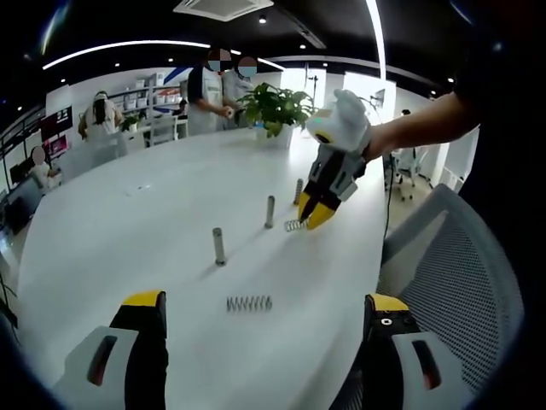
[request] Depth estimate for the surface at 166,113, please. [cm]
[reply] 353.7 cm
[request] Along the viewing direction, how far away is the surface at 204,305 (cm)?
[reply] 18.2 cm
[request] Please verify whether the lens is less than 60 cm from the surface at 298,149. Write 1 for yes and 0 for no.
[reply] 0
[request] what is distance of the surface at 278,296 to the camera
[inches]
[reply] 7.9 in
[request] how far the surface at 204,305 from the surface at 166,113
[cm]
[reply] 494.9 cm
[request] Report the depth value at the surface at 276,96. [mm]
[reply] 699 mm
